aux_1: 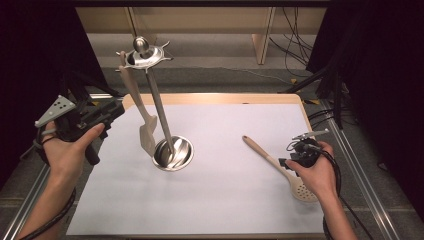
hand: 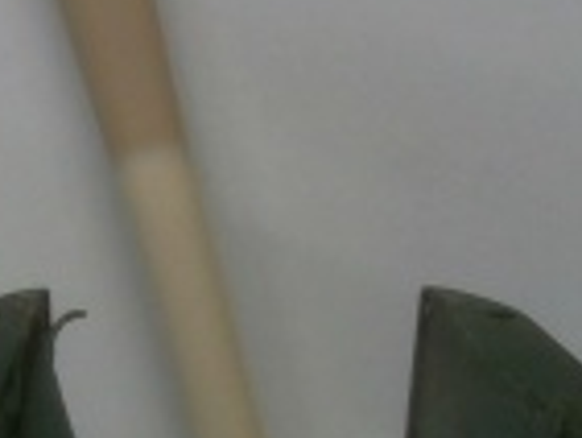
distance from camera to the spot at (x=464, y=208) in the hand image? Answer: Approximately 20.0 cm.
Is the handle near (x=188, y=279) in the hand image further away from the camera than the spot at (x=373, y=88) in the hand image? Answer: No.
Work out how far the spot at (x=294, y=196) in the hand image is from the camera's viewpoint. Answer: 19.8 cm from the camera.
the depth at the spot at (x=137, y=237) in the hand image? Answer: Somewhere near 19.1 cm.
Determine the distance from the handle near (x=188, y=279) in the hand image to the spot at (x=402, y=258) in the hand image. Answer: Roughly 4.7 cm in a straight line.
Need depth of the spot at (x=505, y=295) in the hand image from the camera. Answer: Its depth is about 19.3 cm.
